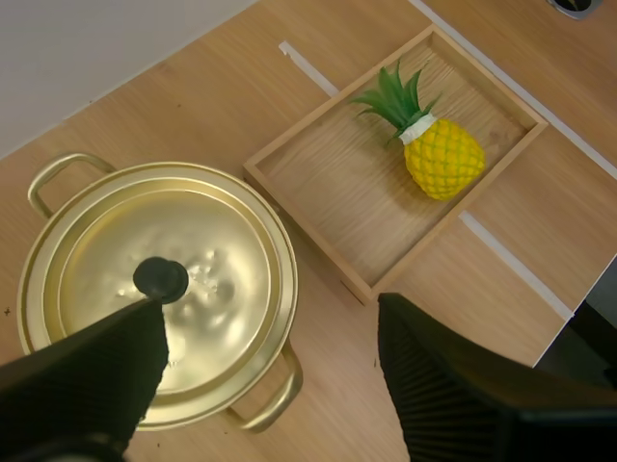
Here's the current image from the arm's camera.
the spot at pixel (205, 107) or the spot at pixel (423, 331) nearer to camera
spot at pixel (423, 331)
What is the distance between the camera and the spot at pixel (135, 392) (centimeters)?
10.1
Give the depth of the spot at pixel (252, 99) relative to the camera. Answer in centimeters.
37.0
How much distance separates the camera from the spot at pixel (189, 43) (centimeters)?
38.0
